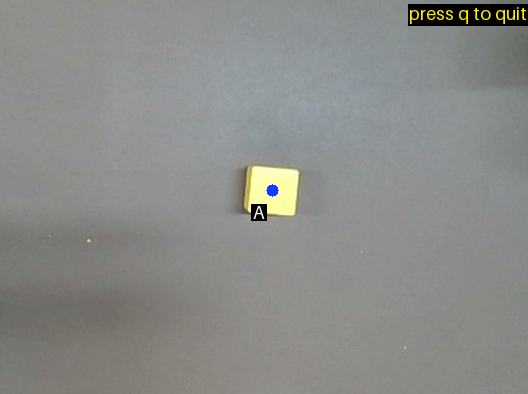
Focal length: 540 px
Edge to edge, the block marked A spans 0.055 m.
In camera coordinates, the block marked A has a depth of 0.568 m.
